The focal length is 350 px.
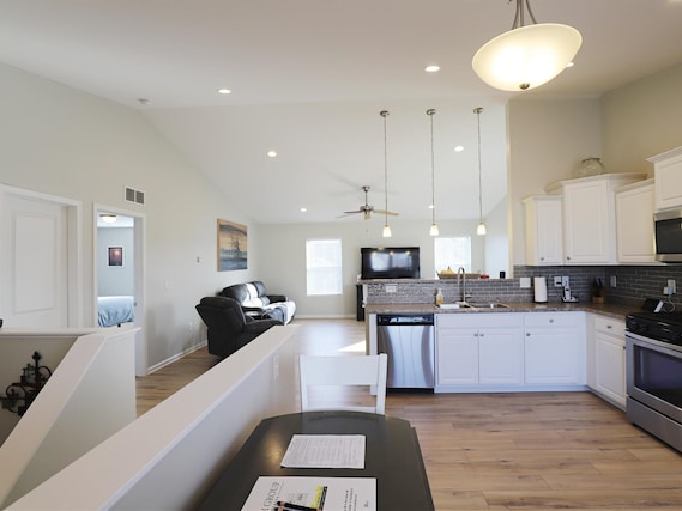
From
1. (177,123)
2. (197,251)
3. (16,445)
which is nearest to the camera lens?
(16,445)

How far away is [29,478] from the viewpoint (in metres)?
2.11

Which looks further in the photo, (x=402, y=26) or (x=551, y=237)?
(x=551, y=237)

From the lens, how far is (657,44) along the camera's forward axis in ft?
9.13

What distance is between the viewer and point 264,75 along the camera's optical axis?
11.1 ft

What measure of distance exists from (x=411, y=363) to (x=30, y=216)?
378 centimetres

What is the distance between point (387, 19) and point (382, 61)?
0.62 metres

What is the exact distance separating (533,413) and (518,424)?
300 millimetres

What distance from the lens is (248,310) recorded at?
21.6ft

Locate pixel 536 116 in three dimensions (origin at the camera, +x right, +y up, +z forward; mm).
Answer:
(2311, 1640, 4054)

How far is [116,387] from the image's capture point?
272 cm

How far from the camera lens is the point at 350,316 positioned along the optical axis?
351 inches

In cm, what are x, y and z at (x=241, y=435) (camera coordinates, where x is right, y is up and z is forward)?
(-41, -74, 146)

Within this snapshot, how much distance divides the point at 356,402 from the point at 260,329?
1903 millimetres

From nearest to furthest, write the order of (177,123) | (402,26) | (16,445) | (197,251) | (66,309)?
1. (16,445)
2. (402,26)
3. (66,309)
4. (177,123)
5. (197,251)

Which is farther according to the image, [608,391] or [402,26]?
[608,391]

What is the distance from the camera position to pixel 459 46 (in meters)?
2.82

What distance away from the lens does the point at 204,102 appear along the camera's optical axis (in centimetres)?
411

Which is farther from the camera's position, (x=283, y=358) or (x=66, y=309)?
(x=66, y=309)

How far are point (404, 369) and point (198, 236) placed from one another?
409 centimetres

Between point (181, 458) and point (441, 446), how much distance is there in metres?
2.16

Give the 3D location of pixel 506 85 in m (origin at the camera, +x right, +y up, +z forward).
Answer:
(0.79, 0.81, 1.65)

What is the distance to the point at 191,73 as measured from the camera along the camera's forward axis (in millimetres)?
3330
